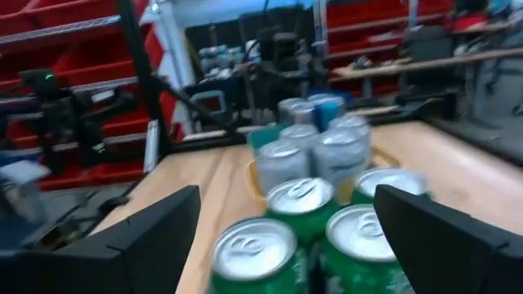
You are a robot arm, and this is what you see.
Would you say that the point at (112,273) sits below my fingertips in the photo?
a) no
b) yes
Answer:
b
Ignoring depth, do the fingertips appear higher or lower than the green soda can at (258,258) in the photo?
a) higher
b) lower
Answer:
a
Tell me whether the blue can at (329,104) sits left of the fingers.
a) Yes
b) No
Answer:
b
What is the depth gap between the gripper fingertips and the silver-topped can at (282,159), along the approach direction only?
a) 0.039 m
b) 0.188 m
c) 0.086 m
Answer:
b
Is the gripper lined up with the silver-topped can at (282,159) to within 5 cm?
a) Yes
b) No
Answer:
b
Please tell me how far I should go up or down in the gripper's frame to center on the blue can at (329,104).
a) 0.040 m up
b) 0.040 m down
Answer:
b
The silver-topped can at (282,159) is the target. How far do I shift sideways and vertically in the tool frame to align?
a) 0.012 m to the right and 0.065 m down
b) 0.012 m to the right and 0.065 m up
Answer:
a
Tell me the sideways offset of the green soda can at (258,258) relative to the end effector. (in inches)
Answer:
0.5 in to the left
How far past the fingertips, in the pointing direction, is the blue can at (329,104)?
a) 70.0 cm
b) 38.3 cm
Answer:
b
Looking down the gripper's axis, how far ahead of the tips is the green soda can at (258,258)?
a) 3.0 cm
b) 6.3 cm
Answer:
a
